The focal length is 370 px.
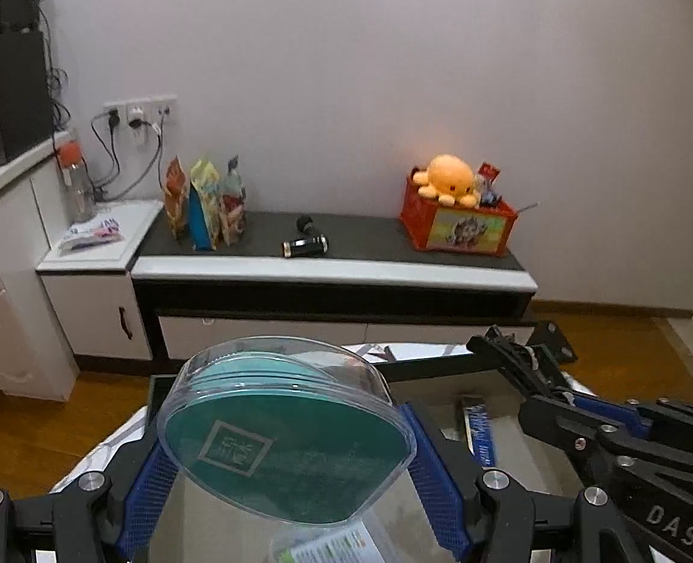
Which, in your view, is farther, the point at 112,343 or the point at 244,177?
the point at 244,177

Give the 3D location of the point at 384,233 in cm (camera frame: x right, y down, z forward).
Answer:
(12.1, -15.0, 115.9)

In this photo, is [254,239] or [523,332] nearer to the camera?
[254,239]

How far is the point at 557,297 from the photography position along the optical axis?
5.306 feet

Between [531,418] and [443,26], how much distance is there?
1.155 meters

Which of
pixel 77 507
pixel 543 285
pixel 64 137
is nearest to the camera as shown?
pixel 77 507

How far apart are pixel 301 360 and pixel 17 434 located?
1.256 m

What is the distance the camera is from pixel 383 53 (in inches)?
37.39

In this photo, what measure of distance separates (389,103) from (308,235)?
1.588 feet

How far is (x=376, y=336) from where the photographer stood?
1038 mm

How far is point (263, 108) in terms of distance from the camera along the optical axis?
0.996 m

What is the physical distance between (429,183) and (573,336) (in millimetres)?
1117

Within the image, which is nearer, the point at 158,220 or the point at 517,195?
the point at 158,220

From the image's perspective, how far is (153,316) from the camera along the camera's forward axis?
94.0cm

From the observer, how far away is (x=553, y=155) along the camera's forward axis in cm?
119.8

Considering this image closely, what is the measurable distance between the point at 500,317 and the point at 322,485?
111.7 centimetres

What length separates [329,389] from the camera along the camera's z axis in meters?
0.086

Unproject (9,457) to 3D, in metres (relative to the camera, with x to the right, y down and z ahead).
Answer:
(-0.982, 0.518, 0.664)

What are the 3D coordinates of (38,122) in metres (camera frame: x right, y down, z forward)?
(-0.856, -0.493, 0.726)

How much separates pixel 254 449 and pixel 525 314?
47.69 inches

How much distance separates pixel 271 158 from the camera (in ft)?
3.581

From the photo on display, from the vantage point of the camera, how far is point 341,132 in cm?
107.9

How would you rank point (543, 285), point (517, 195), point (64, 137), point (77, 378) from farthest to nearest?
point (543, 285)
point (517, 195)
point (77, 378)
point (64, 137)
